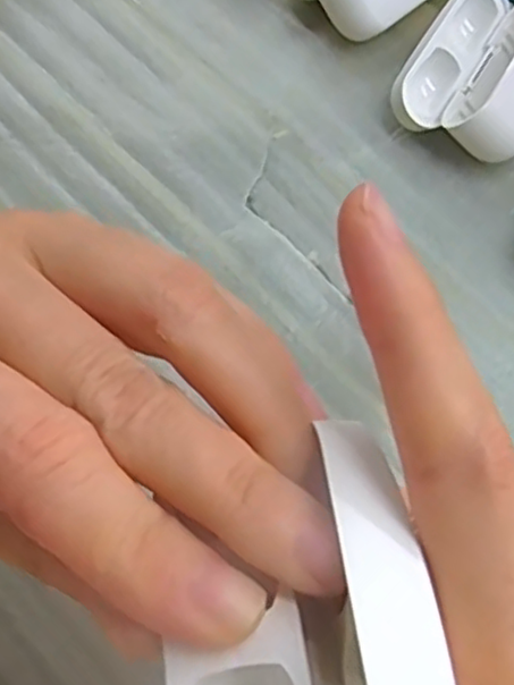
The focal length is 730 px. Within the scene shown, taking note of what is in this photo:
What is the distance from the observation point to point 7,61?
0.294 meters

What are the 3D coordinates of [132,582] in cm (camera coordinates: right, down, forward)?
(-1.7, 3.3, 10.4)

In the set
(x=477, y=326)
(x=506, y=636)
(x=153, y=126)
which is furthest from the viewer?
(x=153, y=126)

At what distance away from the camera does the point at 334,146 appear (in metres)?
0.274

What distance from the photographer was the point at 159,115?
28.2cm

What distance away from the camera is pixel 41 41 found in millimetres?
299

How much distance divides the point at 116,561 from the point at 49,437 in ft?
0.065

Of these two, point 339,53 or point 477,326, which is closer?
point 477,326

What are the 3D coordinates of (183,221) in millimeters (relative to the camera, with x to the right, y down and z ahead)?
(-27, -44, 265)

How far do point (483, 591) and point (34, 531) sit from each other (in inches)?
2.47

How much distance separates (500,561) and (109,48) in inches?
10.40

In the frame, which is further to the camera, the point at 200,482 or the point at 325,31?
the point at 325,31

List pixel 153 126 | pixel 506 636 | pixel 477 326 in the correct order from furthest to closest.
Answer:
1. pixel 153 126
2. pixel 477 326
3. pixel 506 636

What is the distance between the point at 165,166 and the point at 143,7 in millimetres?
82

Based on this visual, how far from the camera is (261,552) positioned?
10.8 cm

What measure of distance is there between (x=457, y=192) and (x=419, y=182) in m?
0.015

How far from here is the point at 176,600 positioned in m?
0.105

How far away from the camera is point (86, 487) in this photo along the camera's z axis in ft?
0.345

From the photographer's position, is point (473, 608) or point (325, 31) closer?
point (473, 608)

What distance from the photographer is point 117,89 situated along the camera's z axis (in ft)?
0.948

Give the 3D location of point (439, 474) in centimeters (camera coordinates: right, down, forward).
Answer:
(2.5, 1.8, 10.2)

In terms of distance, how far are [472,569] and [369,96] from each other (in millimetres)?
221

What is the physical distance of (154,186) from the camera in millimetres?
272
